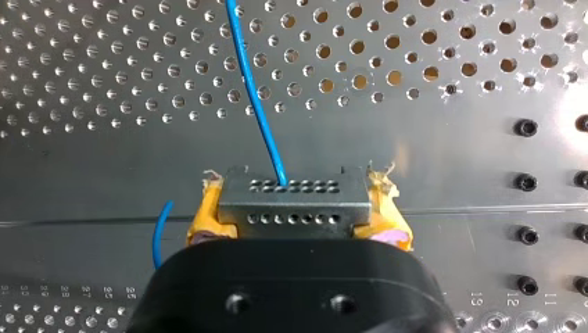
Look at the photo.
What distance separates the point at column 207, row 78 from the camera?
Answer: ~26.8 centimetres
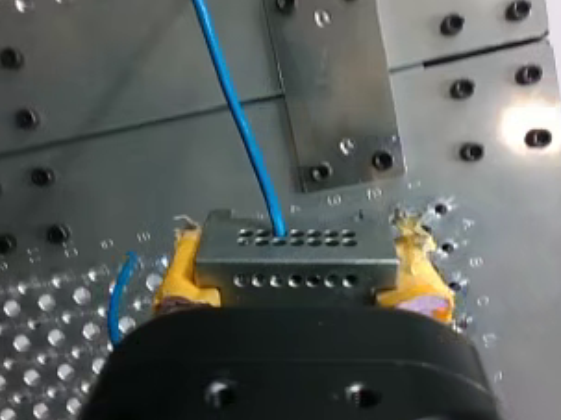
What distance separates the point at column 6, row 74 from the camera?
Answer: ~28.4 centimetres
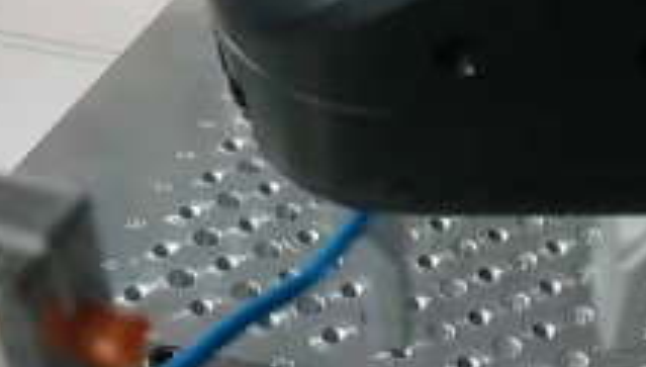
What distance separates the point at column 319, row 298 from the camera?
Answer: ~27.8 centimetres
